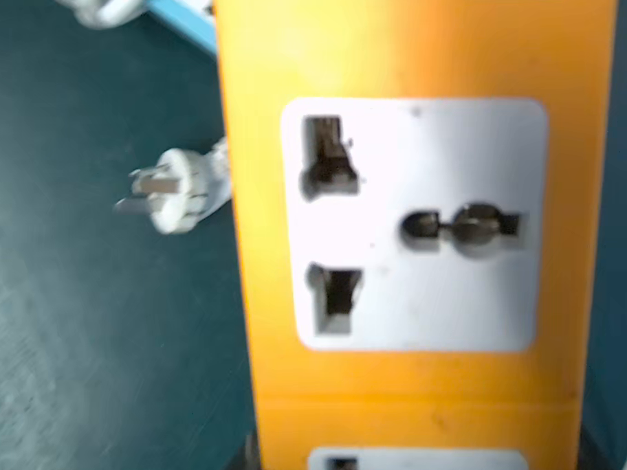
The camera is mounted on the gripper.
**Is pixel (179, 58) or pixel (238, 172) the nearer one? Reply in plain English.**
Of pixel (179, 58) and pixel (238, 172), the camera is closer to pixel (238, 172).

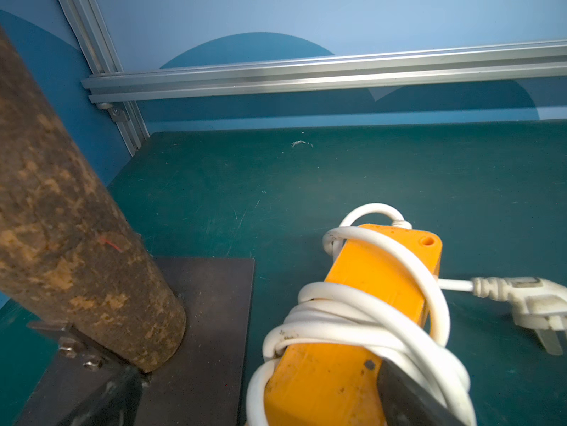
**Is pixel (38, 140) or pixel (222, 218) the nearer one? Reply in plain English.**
Of pixel (38, 140) and pixel (222, 218), the camera is closer to pixel (38, 140).

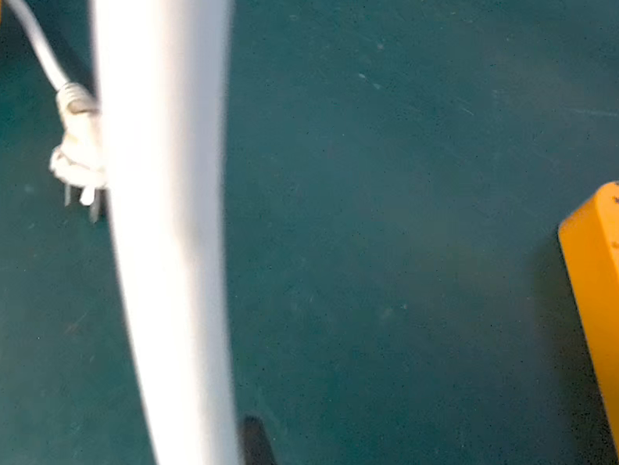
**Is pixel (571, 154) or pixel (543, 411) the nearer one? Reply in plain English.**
Of pixel (571, 154) and pixel (543, 411), the camera is closer to pixel (543, 411).

